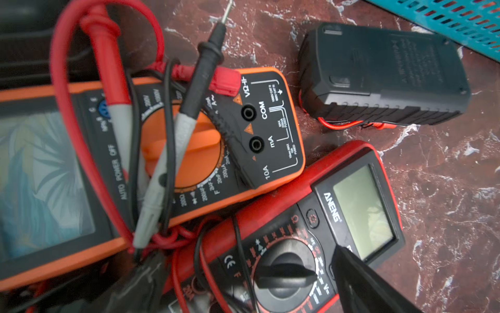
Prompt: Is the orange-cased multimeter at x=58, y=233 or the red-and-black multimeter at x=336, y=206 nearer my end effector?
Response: It's the red-and-black multimeter that's closer.

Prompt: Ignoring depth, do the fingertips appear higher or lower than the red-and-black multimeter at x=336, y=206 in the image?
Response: The fingertips are lower in the image.

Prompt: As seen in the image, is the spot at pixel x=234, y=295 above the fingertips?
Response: No.

